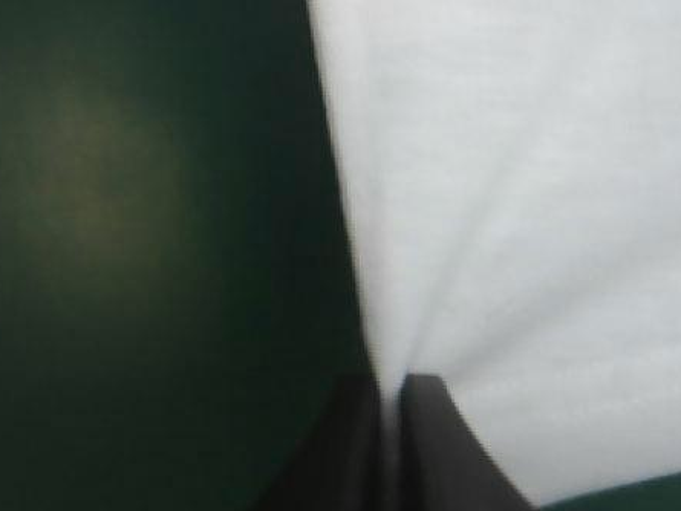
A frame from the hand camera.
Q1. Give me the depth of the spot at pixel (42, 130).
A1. Approximately 16.4 centimeters.

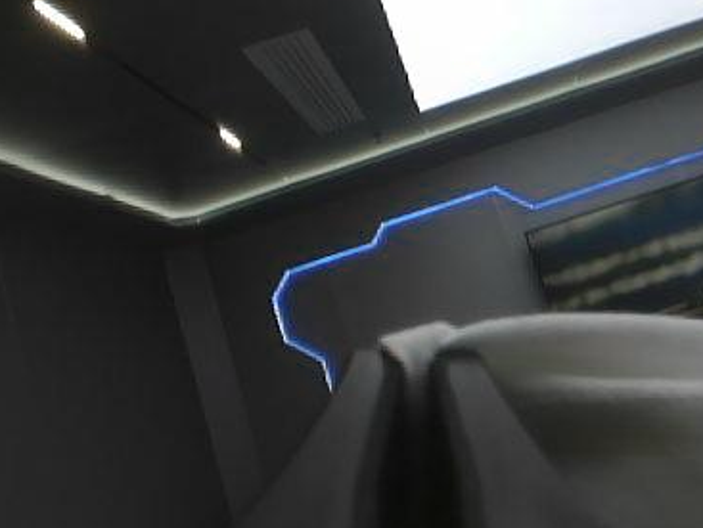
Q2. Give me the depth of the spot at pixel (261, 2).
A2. Approximately 334.1 centimeters.

